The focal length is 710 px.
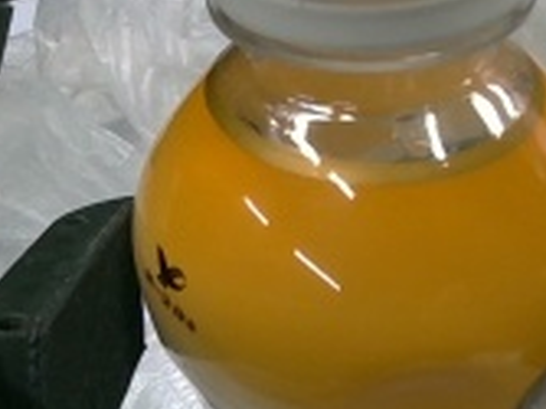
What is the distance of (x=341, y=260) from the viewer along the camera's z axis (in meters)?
0.07

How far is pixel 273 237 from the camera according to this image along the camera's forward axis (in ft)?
0.22

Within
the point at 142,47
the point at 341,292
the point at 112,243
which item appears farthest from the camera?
the point at 142,47

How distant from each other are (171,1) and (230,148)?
0.597ft

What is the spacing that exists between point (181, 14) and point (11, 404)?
0.19m

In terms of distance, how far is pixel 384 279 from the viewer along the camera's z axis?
0.07m

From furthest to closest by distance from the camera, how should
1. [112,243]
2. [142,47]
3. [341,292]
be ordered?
[142,47], [112,243], [341,292]

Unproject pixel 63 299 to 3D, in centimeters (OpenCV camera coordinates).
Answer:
(-2.2, 1.0, 7.5)

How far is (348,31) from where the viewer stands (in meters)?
0.06

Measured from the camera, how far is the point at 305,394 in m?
0.07

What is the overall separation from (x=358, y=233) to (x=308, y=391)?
0.02 m

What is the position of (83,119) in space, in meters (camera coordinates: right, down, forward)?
(-0.065, -0.030, 0.249)

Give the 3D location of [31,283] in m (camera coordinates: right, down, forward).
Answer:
(-0.026, 0.009, 0.078)

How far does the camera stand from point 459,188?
2.65 inches

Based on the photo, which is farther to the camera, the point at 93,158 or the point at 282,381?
the point at 93,158

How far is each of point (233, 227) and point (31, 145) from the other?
0.20 m

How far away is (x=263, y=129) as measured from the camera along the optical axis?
0.07 meters

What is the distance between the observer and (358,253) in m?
0.07

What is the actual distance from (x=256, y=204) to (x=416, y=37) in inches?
0.86

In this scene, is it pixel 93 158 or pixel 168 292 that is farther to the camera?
pixel 93 158

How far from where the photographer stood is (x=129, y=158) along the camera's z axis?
9.79 inches

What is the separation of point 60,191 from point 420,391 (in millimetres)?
201

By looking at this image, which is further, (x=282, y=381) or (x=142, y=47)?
(x=142, y=47)
